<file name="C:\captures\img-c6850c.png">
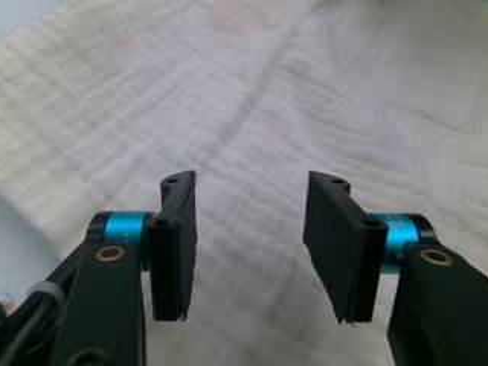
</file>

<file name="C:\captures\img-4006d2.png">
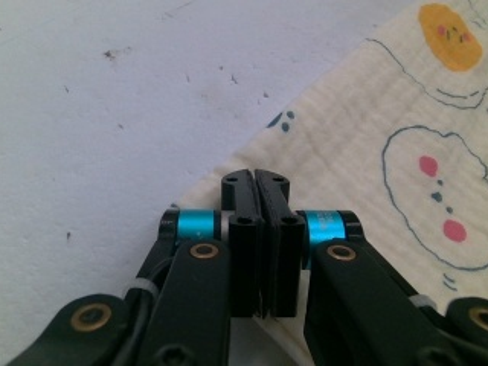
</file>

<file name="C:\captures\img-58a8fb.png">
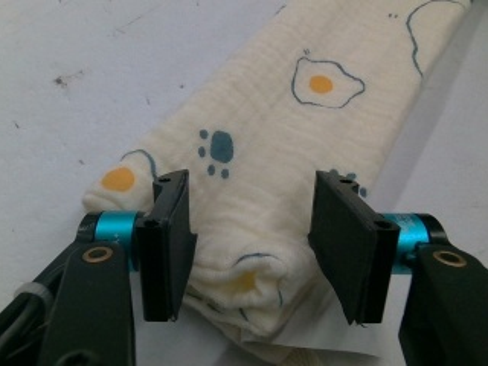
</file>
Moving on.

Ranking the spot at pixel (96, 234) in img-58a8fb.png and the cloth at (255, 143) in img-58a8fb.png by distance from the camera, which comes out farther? the cloth at (255, 143) in img-58a8fb.png
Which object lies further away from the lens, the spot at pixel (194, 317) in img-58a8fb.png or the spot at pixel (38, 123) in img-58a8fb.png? the spot at pixel (38, 123) in img-58a8fb.png
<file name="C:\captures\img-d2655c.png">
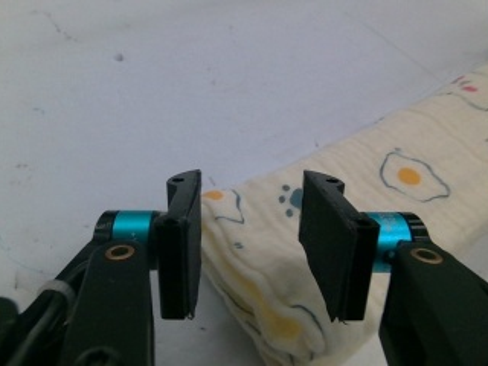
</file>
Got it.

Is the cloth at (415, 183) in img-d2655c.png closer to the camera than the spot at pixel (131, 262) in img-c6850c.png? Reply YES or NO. NO
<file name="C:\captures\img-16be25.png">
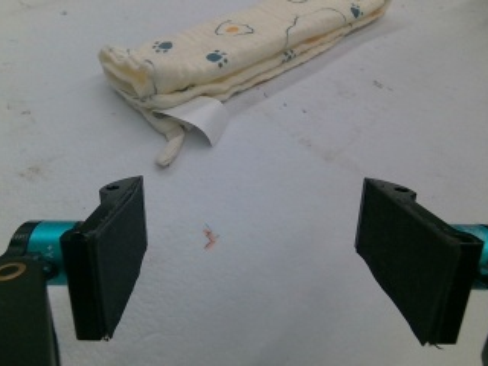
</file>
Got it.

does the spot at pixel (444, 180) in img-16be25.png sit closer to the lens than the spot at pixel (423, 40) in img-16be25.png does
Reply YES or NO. YES
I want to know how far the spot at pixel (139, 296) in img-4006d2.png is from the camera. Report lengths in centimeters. about 6.3 centimeters
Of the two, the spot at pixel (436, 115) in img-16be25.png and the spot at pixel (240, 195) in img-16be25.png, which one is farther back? the spot at pixel (436, 115) in img-16be25.png
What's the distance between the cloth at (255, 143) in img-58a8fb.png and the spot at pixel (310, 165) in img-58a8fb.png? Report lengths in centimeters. about 2.1 centimeters
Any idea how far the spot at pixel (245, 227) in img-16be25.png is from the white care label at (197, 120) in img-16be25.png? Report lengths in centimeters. about 7.4 centimeters
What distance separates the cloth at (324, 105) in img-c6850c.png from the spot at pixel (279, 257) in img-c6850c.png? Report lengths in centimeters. about 8.2 centimeters
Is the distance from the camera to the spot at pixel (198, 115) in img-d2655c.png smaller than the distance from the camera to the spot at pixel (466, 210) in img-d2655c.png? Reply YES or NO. NO
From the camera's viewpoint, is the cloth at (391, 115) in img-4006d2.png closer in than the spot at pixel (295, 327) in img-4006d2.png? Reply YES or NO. NO
